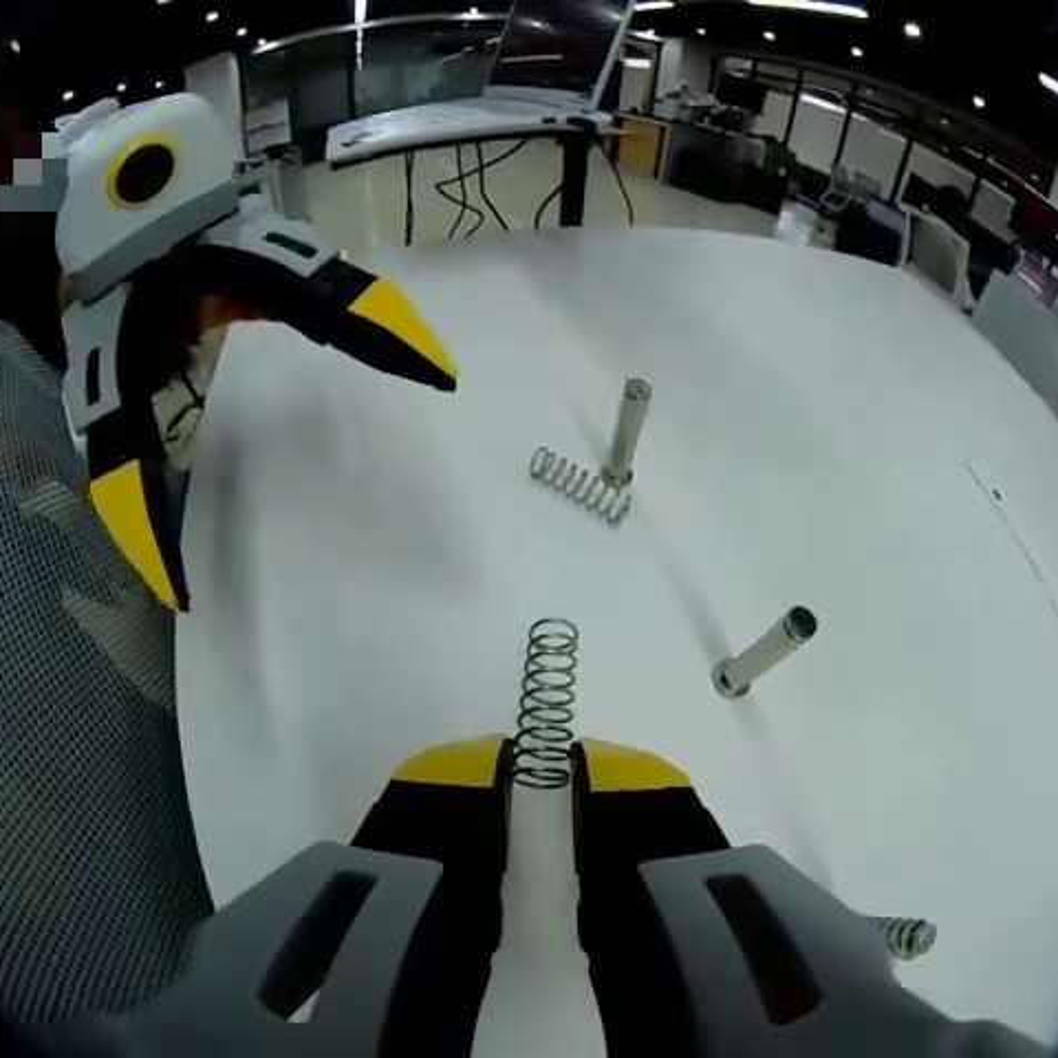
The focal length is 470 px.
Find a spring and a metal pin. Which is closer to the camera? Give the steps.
Spring: at (549, 468), depth: about 22.6 cm
Metal pin: at (737, 673), depth: about 16.1 cm
Compare the depths: 16.1 < 22.6
Closer: metal pin
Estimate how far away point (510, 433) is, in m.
0.249
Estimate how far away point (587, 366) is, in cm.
28.8
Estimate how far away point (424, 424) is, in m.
0.251
